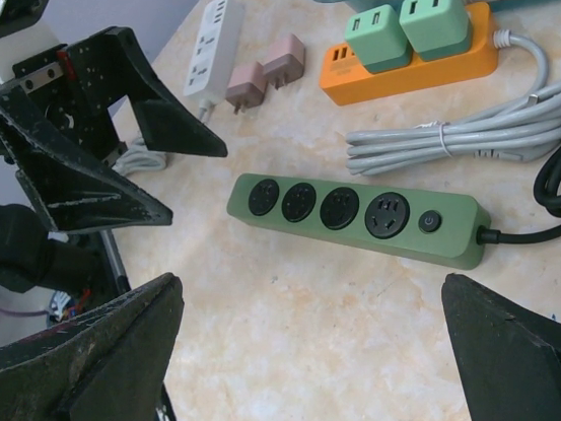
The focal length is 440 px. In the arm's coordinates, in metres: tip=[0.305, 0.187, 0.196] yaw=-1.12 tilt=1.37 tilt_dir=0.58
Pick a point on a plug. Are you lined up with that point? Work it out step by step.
Plug: at (435, 19)
Going straight down, the gripper lands at: (469, 358)
Error right in the picture: about 0.030 m (measured parallel to the ground, though from here the point appears left of the landing spot)
Error up in the picture: about 0.216 m
Picture right, in the arm's axes = (cos(yaw), sin(yaw)) = (cos(-1.12), sin(-1.12)) = (0.436, -0.900)
Picture up, in the arm's axes = (-sin(yaw), cos(yaw)) = (0.900, 0.436)
Move = error right * picture right + error up * picture up = 0.030 * (0.436, -0.900) + 0.216 * (0.900, 0.436) = (0.207, 0.067) m
Target = tip + move = (0.305, 0.187) + (0.207, 0.067) = (0.512, 0.254) m
Length of the move = sqrt(0.207^2 + 0.067^2) = 0.218 m
Lined up (within 0.02 m)? 0.218 >= 0.02, so no
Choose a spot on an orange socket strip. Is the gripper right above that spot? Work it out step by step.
Orange socket strip: at (352, 85)
Going straight down, the gripper lands at: (469, 358)
Error right in the picture: about -0.063 m
Error up in the picture: about 0.240 m
Picture right, in the arm's axes = (cos(yaw), sin(yaw)) = (cos(-1.12), sin(-1.12)) = (0.436, -0.900)
Picture up, in the arm's axes = (-sin(yaw), cos(yaw)) = (0.900, 0.436)
Move = error right * picture right + error up * picture up = -0.063 * (0.436, -0.900) + 0.240 * (0.900, 0.436) = (0.189, 0.161) m
Target = tip + move = (0.305, 0.187) + (0.189, 0.161) = (0.494, 0.348) m
Length of the move = sqrt(0.189^2 + 0.161^2) = 0.248 m
Lined up (within 0.02 m)? 0.248 >= 0.02, so no
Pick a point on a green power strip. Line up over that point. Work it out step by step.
Green power strip: at (411, 223)
Going straight down, the gripper lands at: (469, 358)
Error right in the picture: about -0.020 m
Error up in the picture: about 0.091 m
Picture right, in the arm's axes = (cos(yaw), sin(yaw)) = (cos(-1.12), sin(-1.12)) = (0.436, -0.900)
Picture up, in the arm's axes = (-sin(yaw), cos(yaw)) = (0.900, 0.436)
Move = error right * picture right + error up * picture up = -0.020 * (0.436, -0.900) + 0.091 * (0.900, 0.436) = (0.073, 0.058) m
Target = tip + move = (0.305, 0.187) + (0.073, 0.058) = (0.378, 0.245) m
Length of the move = sqrt(0.073^2 + 0.058^2) = 0.093 m
Already lined up (within 0.02 m)? 0.093 >= 0.02, so no
